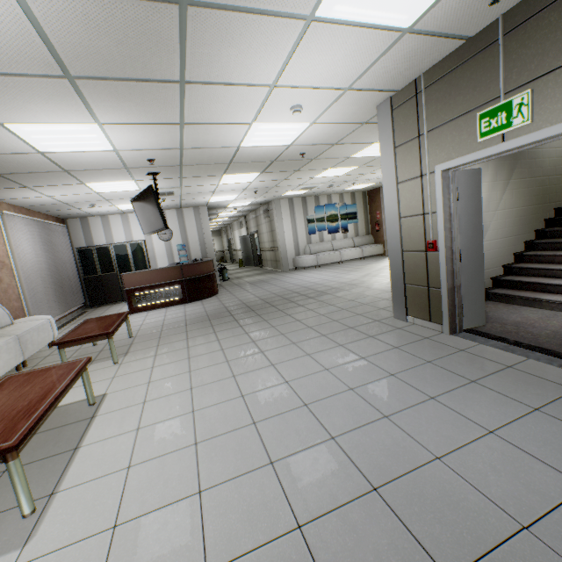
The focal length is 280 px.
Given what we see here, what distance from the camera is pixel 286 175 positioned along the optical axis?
7977mm

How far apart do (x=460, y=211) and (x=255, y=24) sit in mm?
3059

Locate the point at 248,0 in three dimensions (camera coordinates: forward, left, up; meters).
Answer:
(2.05, 0.23, 2.04)

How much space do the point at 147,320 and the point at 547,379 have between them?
7.29m

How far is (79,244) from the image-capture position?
10320 mm

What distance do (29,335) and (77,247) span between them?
21.4 ft

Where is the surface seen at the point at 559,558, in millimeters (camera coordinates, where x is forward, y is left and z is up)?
(1246, -1236, -1232)

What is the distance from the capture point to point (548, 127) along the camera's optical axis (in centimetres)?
240

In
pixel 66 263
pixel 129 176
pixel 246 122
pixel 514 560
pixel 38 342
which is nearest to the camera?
pixel 514 560

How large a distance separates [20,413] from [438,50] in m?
5.11

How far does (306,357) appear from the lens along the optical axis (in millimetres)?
3639

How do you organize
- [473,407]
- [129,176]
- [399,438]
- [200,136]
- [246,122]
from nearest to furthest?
[399,438]
[473,407]
[246,122]
[200,136]
[129,176]

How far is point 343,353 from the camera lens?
3.61 metres

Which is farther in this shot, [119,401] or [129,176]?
[129,176]

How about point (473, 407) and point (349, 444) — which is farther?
point (473, 407)

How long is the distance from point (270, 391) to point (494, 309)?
383cm

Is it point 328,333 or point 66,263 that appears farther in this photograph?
point 66,263

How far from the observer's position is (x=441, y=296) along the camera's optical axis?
375 centimetres

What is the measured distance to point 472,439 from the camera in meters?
1.96

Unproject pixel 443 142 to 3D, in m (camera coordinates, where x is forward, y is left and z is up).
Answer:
(3.33, -1.93, 1.64)

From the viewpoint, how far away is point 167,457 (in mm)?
2211

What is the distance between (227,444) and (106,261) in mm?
10082

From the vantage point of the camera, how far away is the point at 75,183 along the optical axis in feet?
19.6
